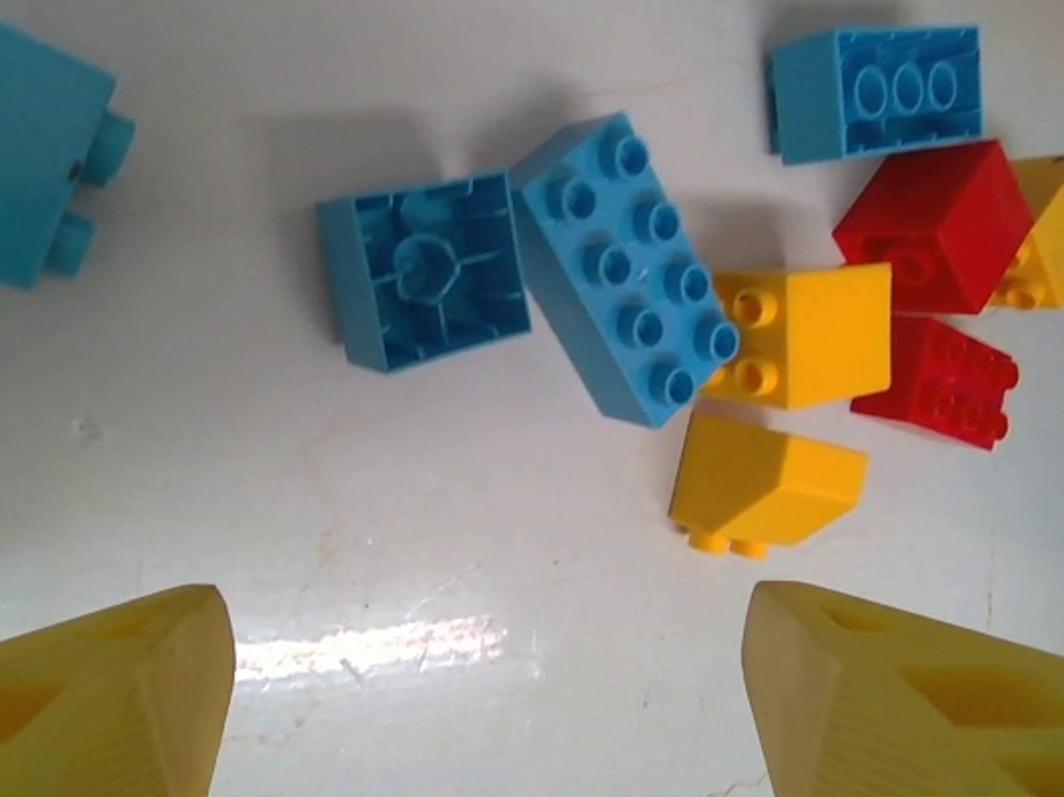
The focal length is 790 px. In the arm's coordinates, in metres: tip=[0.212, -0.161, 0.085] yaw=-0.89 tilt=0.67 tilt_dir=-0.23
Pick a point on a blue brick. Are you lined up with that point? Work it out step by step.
Blue brick: pixel (854, 93)
Where the gripper would land if it went straight down: (294, 492)
Gap right in the picture ≈ 0.137 m
Gap up in the picture ≈ 0.087 m
Picture right, in the arm's axes = (cos(yaw), sin(yaw)) = (cos(-0.89), sin(-0.89)) = (0.629, -0.777)
Picture up, in the arm's axes = (-sin(yaw), cos(yaw)) = (0.777, 0.629)
Move = gap right × picture right + gap up × picture up = 0.137 × (0.629, -0.777) + 0.087 × (0.777, 0.629) = (0.154, -0.052) m
Goal = tip + move = (0.212, -0.161) + (0.154, -0.052) = (0.366, -0.213) m
Length of the move = √(0.154² + (-0.052)²) = 0.163 m
Lined up (within 0.02 m)? 0.163 ≥ 0.02, so no
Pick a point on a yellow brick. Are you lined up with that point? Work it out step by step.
Yellow brick: pixel (814, 327)
Where the gripper would land if it went straight down: (294, 492)
Gap right in the picture ≈ 0.113 m
Gap up in the picture ≈ 0.030 m
Picture right, in the arm's axes = (cos(yaw), sin(yaw)) = (cos(-0.89), sin(-0.89)) = (0.629, -0.777)
Picture up, in the arm's axes = (-sin(yaw), cos(yaw)) = (0.777, 0.629)
Move = gap right × picture right + gap up × picture up = 0.113 × (0.629, -0.777) + 0.030 × (0.777, 0.629) = (0.094, -0.069) m
Goal = tip + move = (0.212, -0.161) + (0.094, -0.069) = (0.306, -0.230) m
Length of the move = √(0.094² + (-0.069)²) = 0.117 m
Lined up (within 0.02 m)? 0.117 ≥ 0.02, so no
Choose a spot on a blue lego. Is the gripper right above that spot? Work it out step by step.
Blue lego: pixel (13, 131)
Where the gripper would land if it went straight down: (294, 492)
Gap right in the picture ≈ -0.046 m
Gap up in the picture ≈ 0.061 m
Picture right, in the arm's axes = (cos(yaw), sin(yaw)) = (cos(-0.89), sin(-0.89)) = (0.629, -0.777)
Picture up, in the arm's axes = (-sin(yaw), cos(yaw)) = (0.777, 0.629)
Move = gap right × picture right + gap up × picture up = -0.046 × (0.629, -0.777) + 0.061 × (0.777, 0.629) = (0.018, 0.074) m
Goal = tip + move = (0.212, -0.161) + (0.018, 0.074) = (0.230, -0.087) m
Length of the move = √(0.018² + 0.074²) = 0.076 m
Lined up (within 0.02 m)? 0.076 ≥ 0.02, so no
